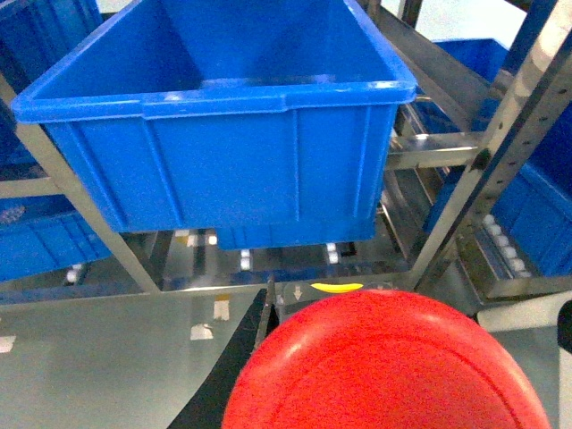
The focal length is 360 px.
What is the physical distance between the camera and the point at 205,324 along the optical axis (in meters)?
1.11

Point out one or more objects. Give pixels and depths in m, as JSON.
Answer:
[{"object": "red button", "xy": [384, 362], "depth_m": 0.055}]

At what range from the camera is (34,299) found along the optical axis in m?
0.88

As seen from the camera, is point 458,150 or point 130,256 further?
point 130,256

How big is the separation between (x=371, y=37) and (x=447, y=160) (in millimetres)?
258

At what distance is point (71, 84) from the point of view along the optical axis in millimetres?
378

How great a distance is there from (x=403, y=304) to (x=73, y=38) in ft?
3.46

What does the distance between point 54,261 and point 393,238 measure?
89.1 cm

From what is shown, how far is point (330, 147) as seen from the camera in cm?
35.5

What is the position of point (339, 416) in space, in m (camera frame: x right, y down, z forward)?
(0.008, 0.034, 0.063)

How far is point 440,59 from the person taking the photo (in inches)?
29.30

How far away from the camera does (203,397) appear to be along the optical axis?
0.07 m

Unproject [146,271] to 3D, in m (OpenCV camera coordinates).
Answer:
(-0.323, 0.105, 0.795)

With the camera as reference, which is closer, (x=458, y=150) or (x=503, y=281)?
(x=458, y=150)

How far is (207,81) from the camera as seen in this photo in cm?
75.4

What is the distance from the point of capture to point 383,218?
1080mm

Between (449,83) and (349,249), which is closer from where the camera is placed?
(449,83)

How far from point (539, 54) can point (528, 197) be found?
0.41 meters
